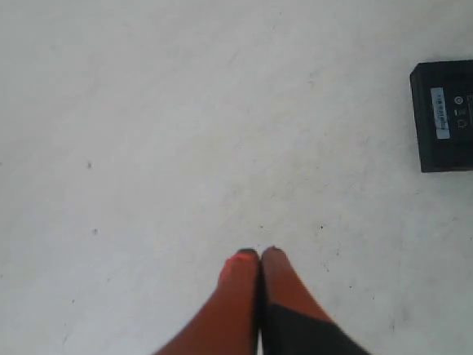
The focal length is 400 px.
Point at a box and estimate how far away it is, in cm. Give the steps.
Location: (457, 115)
Edge pixels: (449, 61), (463, 171)
Apparent size = √((463 − 449)² + (171 − 61)²) = 111 px
Physical size ≈ 8.3 cm
Distance from the camera = focal length × physical size / apparent size = 400 × 8.3 / 111 = 29.9 cm
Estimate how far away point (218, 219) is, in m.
0.317
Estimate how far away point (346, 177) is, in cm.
31.8
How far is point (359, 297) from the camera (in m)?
0.302
